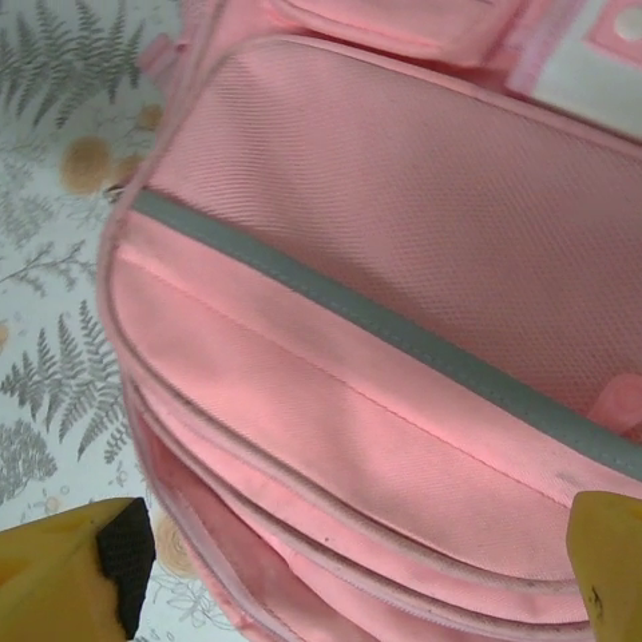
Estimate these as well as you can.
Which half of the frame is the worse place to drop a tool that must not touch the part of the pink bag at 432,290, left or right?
right

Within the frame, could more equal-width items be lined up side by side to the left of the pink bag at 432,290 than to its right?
yes

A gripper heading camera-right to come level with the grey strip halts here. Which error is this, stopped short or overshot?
stopped short

